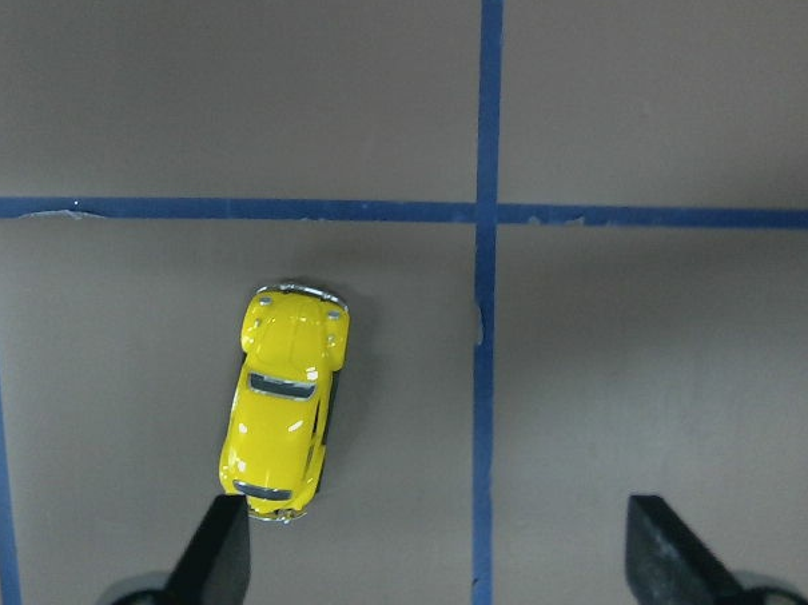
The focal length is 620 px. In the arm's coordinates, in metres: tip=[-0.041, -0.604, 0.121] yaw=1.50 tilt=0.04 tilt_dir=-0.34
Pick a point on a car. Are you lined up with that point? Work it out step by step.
Car: at (294, 334)
Spot straight below the gripper: (416, 372)
Offset right in the picture: about -0.053 m
Offset up in the picture: about 0.021 m
Picture right, in the arm's axes = (cos(yaw), sin(yaw)) = (cos(1.50), sin(1.50)) = (0.071, 0.997)
Picture up, in the arm's axes = (-sin(yaw), cos(yaw)) = (-0.997, 0.071)
Move = offset right * picture right + offset up * picture up = -0.053 * (0.071, 0.997) + 0.021 * (-0.997, 0.071) = (-0.025, -0.051) m
Target = tip + move = (-0.041, -0.604) + (-0.025, -0.051) = (-0.066, -0.655) m
Distance to move = sqrt((-0.025)^2 + (-0.051)^2) = 0.057 m
Lined up (within 0.02 m)? 0.057 >= 0.02, so no
